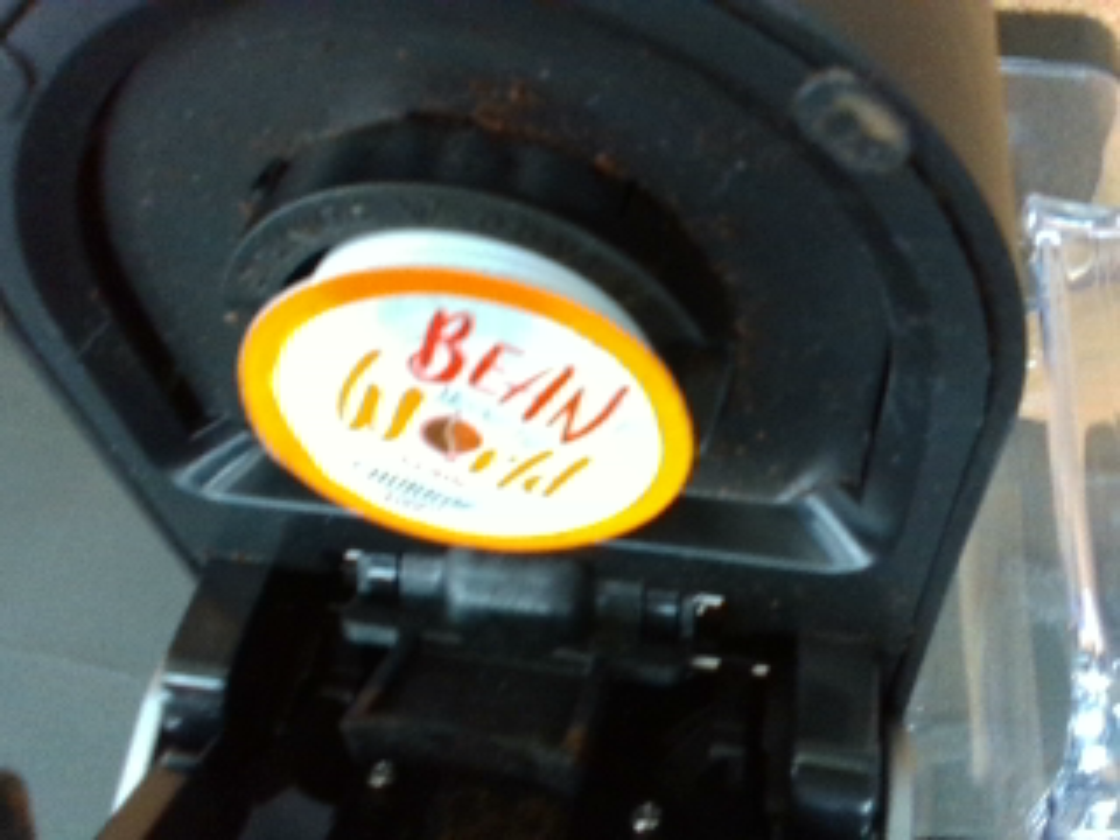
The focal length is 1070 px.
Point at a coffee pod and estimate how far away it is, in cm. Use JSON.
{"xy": [463, 397], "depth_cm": 11.5}
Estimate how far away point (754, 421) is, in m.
0.135
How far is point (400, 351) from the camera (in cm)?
11.2
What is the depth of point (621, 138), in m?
0.104
